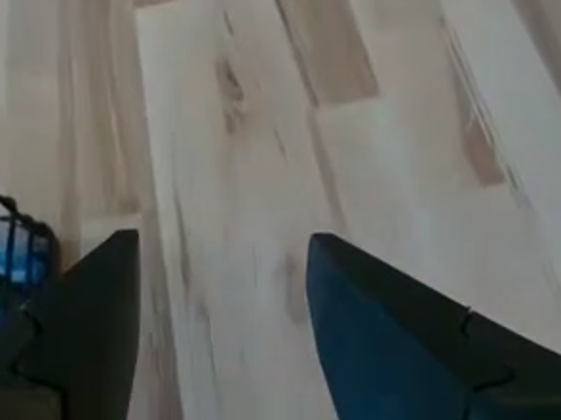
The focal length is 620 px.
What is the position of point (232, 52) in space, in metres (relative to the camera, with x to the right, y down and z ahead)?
(-0.029, -0.096, 0.369)

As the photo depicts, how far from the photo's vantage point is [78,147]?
1.136ft

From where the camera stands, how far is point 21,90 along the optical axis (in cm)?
36.4

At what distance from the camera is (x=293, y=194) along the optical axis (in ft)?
1.085

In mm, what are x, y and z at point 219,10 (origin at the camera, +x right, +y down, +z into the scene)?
(-39, -127, 383)

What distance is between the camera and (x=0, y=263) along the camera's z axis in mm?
261

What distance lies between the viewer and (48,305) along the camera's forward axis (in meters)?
0.074

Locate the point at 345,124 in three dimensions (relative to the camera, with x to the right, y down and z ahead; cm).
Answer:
(3.4, -4.7, 34.7)

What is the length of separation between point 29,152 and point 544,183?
0.277 m

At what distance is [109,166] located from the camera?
1.117 ft

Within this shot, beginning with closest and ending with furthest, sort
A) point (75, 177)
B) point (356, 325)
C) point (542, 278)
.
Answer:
point (356, 325), point (542, 278), point (75, 177)

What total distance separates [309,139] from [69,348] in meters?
0.286

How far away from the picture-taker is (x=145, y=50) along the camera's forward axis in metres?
0.373

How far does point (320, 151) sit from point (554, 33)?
14.8cm

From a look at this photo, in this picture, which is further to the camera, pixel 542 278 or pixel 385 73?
pixel 385 73

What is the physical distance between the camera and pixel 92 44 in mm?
376

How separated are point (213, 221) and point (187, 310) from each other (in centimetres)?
4.9

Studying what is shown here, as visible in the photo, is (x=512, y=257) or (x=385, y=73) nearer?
(x=512, y=257)

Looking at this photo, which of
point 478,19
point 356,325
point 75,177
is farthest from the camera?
point 478,19

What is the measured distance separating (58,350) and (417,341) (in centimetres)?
3.9

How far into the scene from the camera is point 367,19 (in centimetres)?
37.5

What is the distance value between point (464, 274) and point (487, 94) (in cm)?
10.4

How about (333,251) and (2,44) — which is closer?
(333,251)
